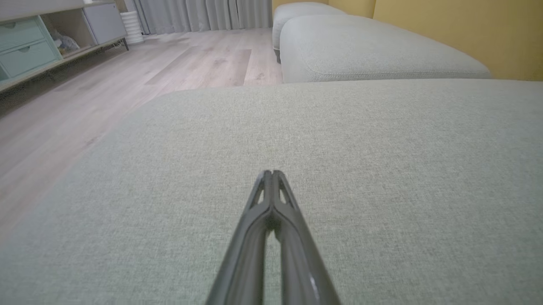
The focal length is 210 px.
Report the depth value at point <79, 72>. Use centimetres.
185.4 cm
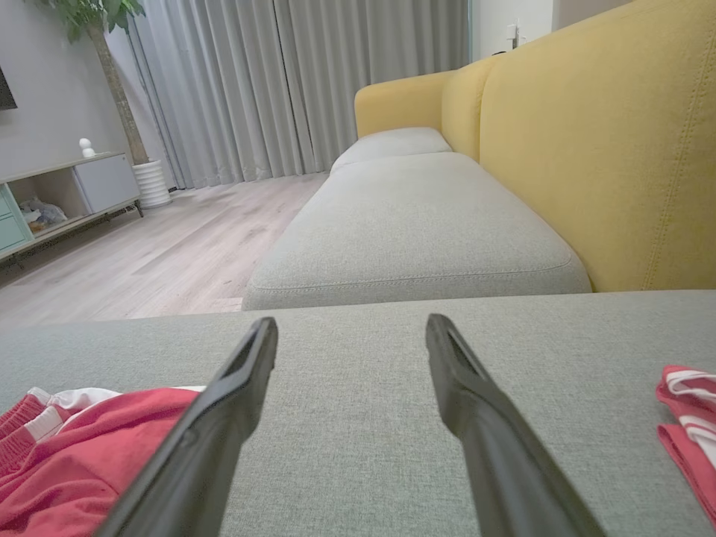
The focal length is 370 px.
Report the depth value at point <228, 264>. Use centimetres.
165.9 cm
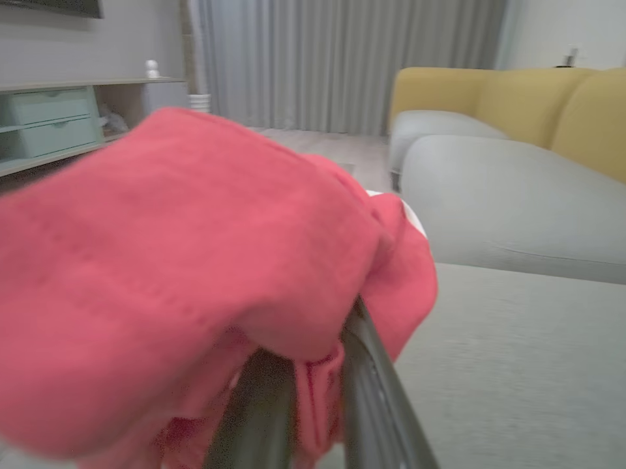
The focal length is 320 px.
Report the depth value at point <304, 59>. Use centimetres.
332.9 cm
